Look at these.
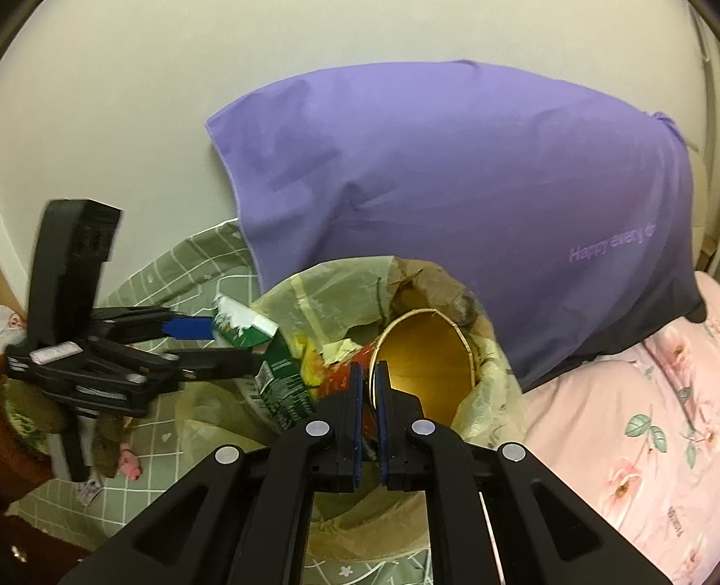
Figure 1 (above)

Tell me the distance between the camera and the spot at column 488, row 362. 130 mm
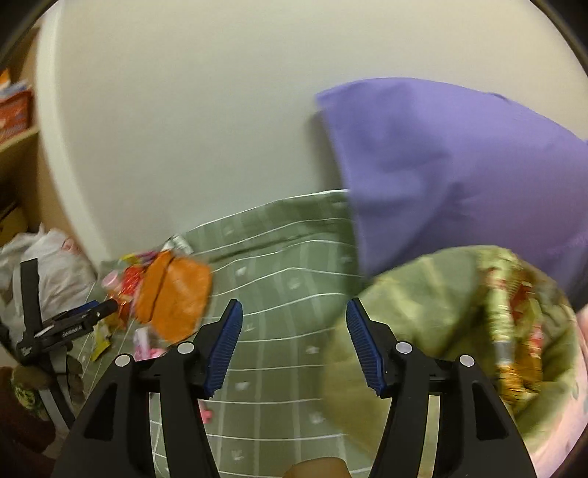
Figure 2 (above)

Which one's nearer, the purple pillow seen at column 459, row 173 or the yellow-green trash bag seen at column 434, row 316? the yellow-green trash bag
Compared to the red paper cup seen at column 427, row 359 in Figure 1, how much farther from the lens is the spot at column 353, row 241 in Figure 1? 152 mm
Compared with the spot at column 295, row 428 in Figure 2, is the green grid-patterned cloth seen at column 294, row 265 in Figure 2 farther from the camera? yes
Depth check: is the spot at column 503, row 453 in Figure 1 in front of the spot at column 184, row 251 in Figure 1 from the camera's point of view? yes
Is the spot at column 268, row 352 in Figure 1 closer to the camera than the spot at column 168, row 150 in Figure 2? yes
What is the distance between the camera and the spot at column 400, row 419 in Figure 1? 86 mm
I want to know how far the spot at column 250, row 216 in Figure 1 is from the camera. 313 mm
